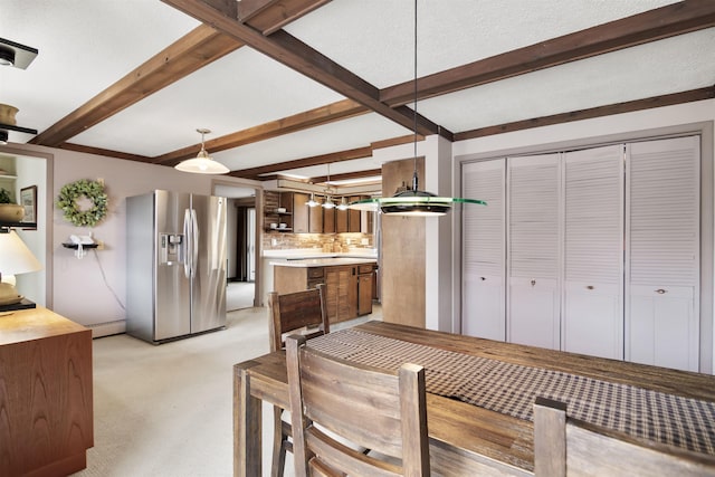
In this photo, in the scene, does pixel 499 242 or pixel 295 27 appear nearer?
pixel 295 27

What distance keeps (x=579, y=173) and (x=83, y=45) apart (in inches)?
149

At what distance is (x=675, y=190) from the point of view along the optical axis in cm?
284

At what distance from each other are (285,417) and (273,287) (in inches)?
128

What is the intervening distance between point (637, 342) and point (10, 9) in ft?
15.1

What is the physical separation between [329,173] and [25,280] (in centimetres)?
443

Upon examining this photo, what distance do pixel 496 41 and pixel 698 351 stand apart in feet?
9.11

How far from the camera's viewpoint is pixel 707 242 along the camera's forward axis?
2697mm

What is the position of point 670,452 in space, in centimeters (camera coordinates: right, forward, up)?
(48, 55, -33)

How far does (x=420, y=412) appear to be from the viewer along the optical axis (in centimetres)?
80

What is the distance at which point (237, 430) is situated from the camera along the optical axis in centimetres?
147

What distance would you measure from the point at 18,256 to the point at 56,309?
255 cm

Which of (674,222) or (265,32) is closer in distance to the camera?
(265,32)

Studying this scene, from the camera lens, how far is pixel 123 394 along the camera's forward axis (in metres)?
2.85

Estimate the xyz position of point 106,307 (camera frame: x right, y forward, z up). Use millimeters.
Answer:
(-3114, 4457, -860)

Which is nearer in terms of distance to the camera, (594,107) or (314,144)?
(594,107)

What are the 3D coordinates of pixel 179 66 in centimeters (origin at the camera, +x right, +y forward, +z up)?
(-105, 211, 101)

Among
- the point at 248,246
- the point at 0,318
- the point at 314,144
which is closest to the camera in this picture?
the point at 0,318

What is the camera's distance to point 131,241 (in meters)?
4.51

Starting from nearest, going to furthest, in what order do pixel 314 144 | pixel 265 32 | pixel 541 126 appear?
pixel 265 32
pixel 541 126
pixel 314 144

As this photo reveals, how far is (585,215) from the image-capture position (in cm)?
320

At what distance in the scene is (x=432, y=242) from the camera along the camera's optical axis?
3605mm

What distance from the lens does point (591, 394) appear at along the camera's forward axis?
1272 millimetres
